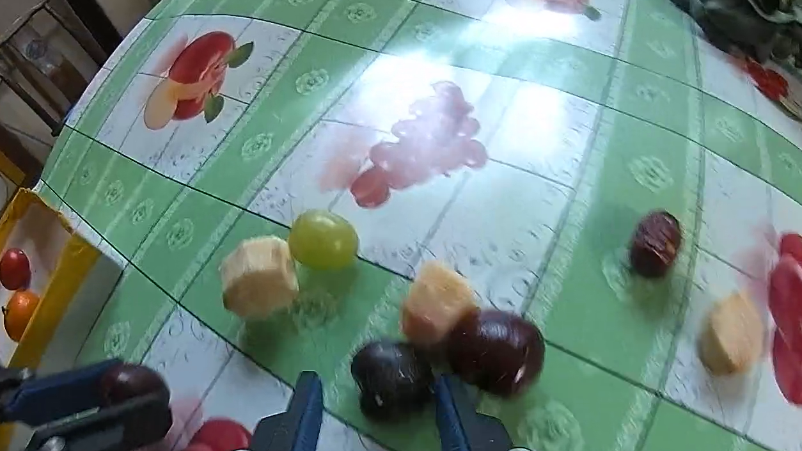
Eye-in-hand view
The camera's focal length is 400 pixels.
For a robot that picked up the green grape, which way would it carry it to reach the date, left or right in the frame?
right
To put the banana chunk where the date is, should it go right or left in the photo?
right
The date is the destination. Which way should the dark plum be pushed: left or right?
right
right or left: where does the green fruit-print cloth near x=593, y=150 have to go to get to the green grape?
left
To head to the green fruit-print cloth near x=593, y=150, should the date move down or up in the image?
up
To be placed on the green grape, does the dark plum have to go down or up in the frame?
up
